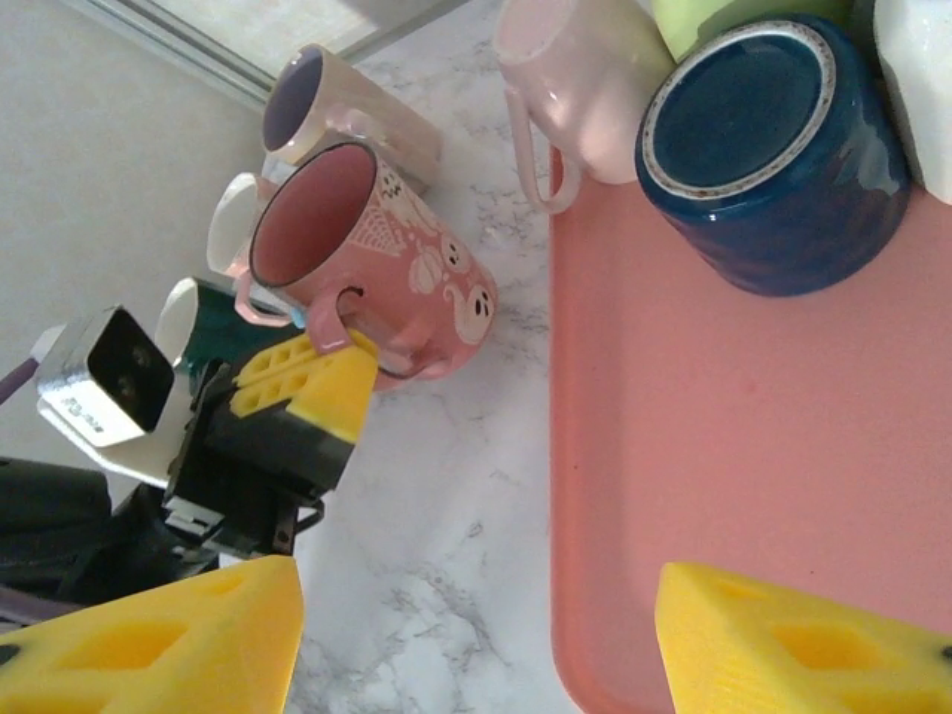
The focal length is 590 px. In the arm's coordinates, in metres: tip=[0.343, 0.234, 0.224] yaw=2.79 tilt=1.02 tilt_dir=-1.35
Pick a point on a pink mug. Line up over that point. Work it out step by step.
Pink mug: at (426, 290)
Spot straight below the gripper: (819, 588)
Error right in the picture ≈ -0.128 m
Error up in the picture ≈ 0.139 m
Picture right, in the arm's axes = (cos(yaw), sin(yaw)) = (cos(2.79), sin(2.79)) = (-0.939, 0.344)
Picture up, in the arm's axes = (-sin(yaw), cos(yaw)) = (-0.344, -0.939)
Move = error right × picture right + error up × picture up = -0.128 × (-0.939, 0.344) + 0.139 × (-0.344, -0.939) = (0.072, -0.175) m
New position = tip + move = (0.343, 0.234) + (0.072, -0.175) = (0.415, 0.059) m
Length of the move = √(0.072² + (-0.175)²) = 0.189 m
Lined up already (within 0.02 m)? 0.189 ≥ 0.02, so no
